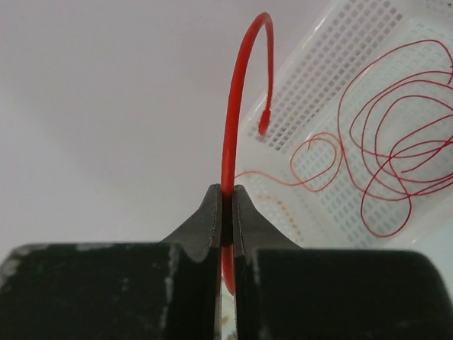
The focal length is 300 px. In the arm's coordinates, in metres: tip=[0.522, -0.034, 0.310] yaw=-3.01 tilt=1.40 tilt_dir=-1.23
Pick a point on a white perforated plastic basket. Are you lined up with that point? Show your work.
White perforated plastic basket: pixel (328, 73)
Spot straight below the gripper: (435, 242)
Offset right in the image ≈ -0.062 m
Offset up in the image ≈ 0.235 m
Image right, in the arm's axes = (cos(yaw), sin(yaw)) = (cos(-3.01), sin(-3.01)) = (-0.991, -0.131)
Image up, in the arm's axes = (-sin(yaw), cos(yaw)) = (0.131, -0.991)
Move = offset right × image right + offset up × image up = -0.062 × (-0.991, -0.131) + 0.235 × (0.131, -0.991) = (0.092, -0.225) m
Goal = tip + move = (0.522, -0.034) + (0.092, -0.225) = (0.614, -0.259) m
Length of the move = √(0.092² + (-0.225)²) = 0.243 m
Lined up (within 0.02 m)? 0.243 ≥ 0.02, so no
